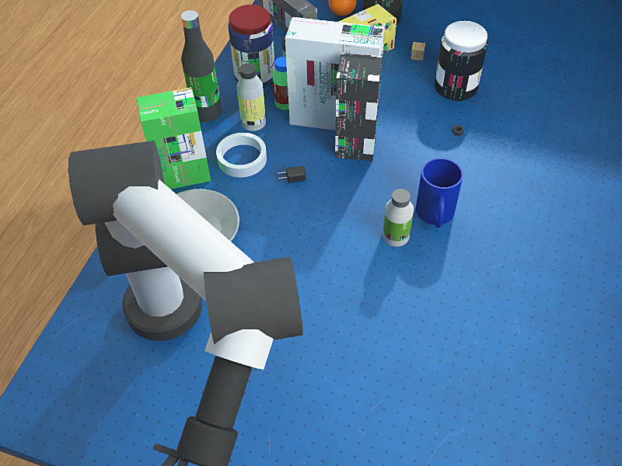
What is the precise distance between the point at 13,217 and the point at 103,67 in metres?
0.750

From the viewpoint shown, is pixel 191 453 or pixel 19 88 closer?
pixel 191 453

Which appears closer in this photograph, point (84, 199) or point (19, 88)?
point (84, 199)

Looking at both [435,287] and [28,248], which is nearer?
[435,287]

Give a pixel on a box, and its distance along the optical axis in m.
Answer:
(321, 65), 1.281 m

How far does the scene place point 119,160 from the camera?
865 millimetres

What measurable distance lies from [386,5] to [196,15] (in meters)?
0.478

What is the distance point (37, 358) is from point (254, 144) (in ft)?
1.811

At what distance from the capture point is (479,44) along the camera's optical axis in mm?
1343

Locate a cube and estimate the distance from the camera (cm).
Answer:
(417, 50), 151.0 cm

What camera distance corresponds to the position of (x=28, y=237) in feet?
7.359

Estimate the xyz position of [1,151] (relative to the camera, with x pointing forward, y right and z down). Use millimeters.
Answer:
(2473, -1075, -285)

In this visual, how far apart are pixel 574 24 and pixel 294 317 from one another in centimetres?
114.8

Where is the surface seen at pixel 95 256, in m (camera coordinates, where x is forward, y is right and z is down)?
(1.229, -0.373, 0.041)

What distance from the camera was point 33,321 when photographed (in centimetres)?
205.7

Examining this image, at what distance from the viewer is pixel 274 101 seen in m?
1.445

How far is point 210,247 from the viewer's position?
32.65 inches

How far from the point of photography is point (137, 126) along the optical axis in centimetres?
253.3

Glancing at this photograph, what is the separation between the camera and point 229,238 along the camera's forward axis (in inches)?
48.04
